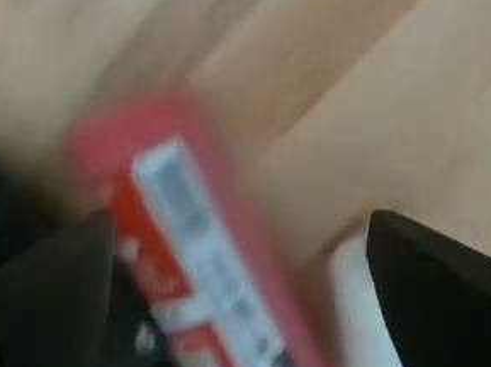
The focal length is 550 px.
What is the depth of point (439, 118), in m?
0.212
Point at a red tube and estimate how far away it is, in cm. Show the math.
Position in the image: (196, 265)
Opposite edges: (149, 303), (267, 246)
Size in the image = √((267 - 149)² + (303 - 246)²) = 131 px
Real size ≈ 4.6 cm
Depth = focal length × real size / size in the image = 550 × 4.6 / 131 = 19.3 cm
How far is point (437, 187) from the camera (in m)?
0.216
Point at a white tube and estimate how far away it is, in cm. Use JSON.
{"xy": [367, 332], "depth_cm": 22.9}
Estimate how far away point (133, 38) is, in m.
0.221
